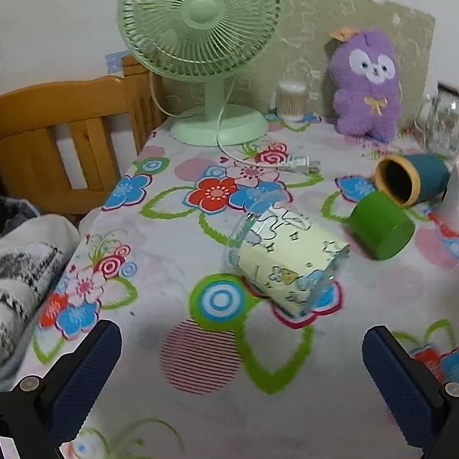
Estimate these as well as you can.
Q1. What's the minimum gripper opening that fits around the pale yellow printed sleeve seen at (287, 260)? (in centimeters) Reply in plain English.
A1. From the image, the width of the pale yellow printed sleeve seen at (287, 260) is estimated at 5.4 centimeters.

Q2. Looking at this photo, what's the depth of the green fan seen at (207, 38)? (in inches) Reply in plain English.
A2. Measured from the camera, the green fan seen at (207, 38) is 11.8 inches away.

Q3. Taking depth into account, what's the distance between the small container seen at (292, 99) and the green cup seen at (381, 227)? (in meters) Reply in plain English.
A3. The estimated distance from the green cup seen at (381, 227) to the small container seen at (292, 99) is 0.370 meters.

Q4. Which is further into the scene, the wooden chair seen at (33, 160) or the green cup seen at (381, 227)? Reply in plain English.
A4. Of the wooden chair seen at (33, 160) and the green cup seen at (381, 227), the one with the larger depth is the wooden chair.

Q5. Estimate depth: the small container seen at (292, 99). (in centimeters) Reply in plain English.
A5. From the viewpoint of this photo, the small container seen at (292, 99) is 50.5 centimeters away.

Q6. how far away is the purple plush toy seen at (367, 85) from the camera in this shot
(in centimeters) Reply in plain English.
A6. The estimated depth of the purple plush toy seen at (367, 85) from the camera is 42.7 centimeters.

